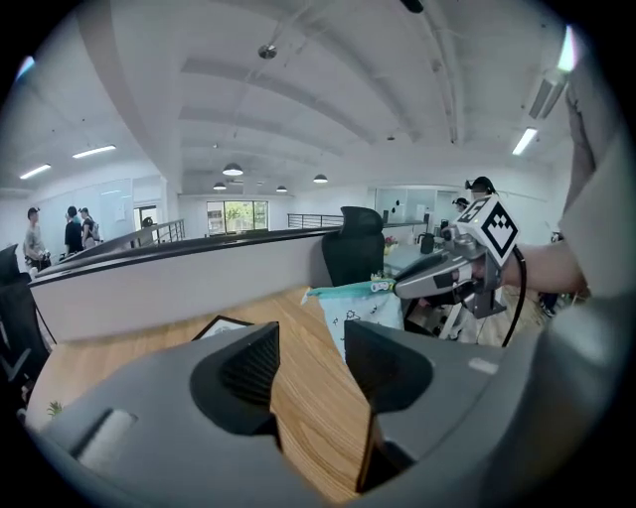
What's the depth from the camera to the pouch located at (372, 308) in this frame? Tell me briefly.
Roughly 0.199 m from the viewpoint.

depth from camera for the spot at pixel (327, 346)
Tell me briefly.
0.390 m from the camera.

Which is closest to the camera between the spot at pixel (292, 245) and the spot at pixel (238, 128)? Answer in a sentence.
I'd say the spot at pixel (292, 245).

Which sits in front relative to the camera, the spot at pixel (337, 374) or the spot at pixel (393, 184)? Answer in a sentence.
The spot at pixel (337, 374) is in front.

